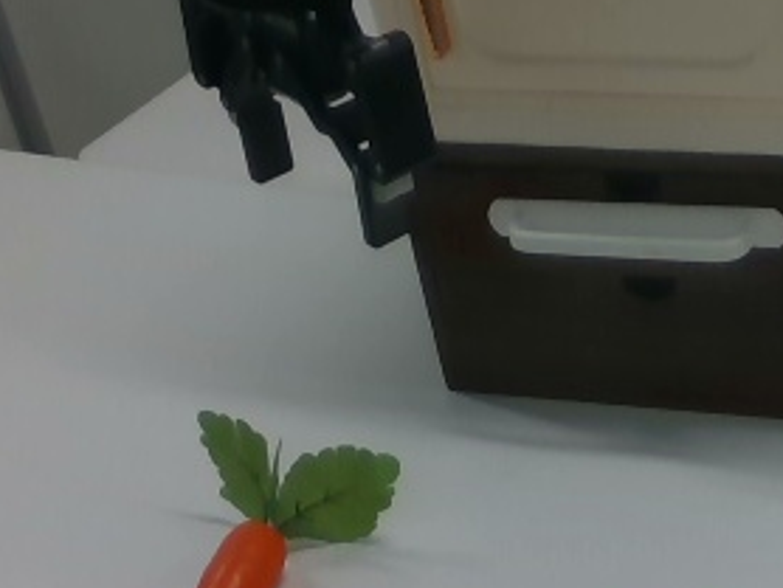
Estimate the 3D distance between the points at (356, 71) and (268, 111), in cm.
12.4
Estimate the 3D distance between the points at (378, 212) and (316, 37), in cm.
8.3
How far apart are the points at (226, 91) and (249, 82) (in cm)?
2.2
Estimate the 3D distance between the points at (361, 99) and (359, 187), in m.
0.052
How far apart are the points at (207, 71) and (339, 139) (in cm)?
10.4
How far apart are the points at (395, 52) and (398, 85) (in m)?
0.015
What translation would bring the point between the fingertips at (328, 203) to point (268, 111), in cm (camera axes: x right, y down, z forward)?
-3.0, -4.5, 1.0
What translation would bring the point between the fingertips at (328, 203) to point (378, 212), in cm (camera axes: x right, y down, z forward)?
3.1, 0.7, -4.7
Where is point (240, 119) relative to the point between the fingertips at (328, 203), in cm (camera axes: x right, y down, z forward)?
-4.1, -4.0, 0.0
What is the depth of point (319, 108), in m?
0.735
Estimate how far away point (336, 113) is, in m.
0.738
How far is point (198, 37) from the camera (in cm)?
79.6
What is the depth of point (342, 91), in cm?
75.2
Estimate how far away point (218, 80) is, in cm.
81.0
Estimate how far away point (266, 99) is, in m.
0.813
